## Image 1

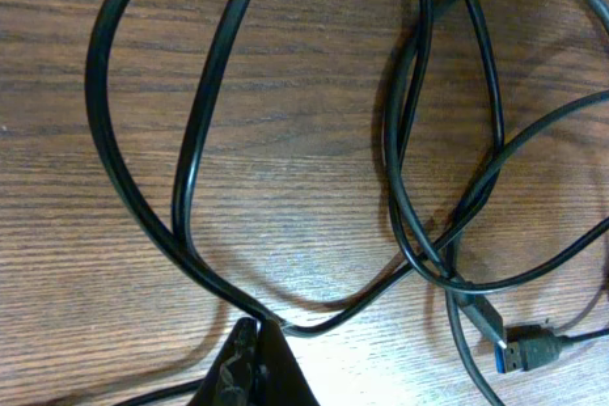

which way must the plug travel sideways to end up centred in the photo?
Left
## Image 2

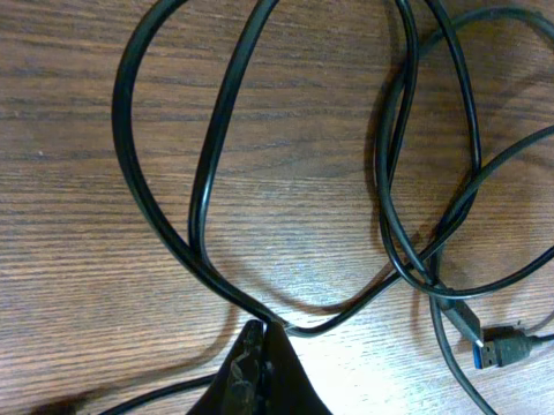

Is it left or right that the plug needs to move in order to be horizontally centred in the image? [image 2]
Left
